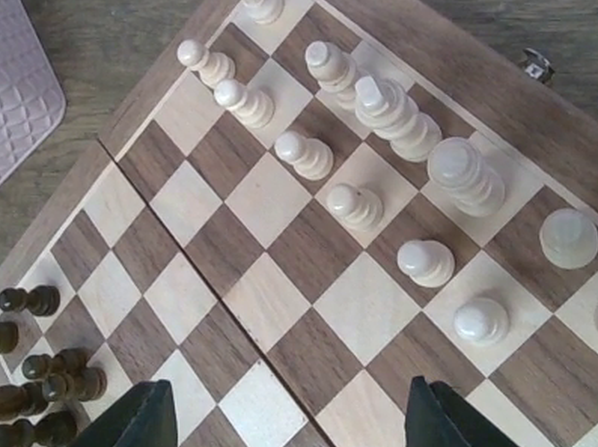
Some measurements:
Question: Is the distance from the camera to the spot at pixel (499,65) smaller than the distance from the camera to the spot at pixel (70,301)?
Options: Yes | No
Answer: Yes

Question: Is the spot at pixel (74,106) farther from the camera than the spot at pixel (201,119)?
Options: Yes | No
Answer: Yes

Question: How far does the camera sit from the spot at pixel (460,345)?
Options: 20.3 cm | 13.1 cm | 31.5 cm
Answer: 20.3 cm

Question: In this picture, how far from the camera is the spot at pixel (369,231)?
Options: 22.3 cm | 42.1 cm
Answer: 22.3 cm

